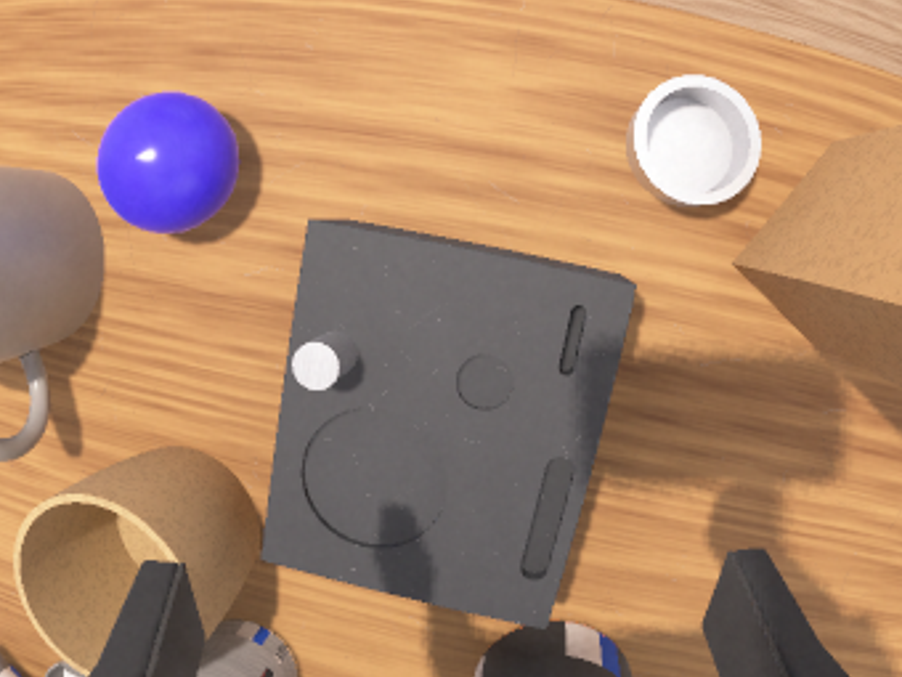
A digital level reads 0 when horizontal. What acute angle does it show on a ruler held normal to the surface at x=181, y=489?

3°

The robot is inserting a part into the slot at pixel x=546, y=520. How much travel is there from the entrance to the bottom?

0.6 cm

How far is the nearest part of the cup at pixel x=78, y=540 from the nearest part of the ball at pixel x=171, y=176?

9.4 cm

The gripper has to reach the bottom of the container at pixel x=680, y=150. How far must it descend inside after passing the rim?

2.6 cm

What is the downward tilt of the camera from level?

79°

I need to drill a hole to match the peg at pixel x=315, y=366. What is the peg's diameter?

1.5 cm

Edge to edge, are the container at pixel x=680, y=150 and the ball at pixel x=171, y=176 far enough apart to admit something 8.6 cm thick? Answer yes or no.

Yes

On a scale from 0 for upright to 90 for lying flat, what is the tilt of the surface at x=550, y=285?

90°

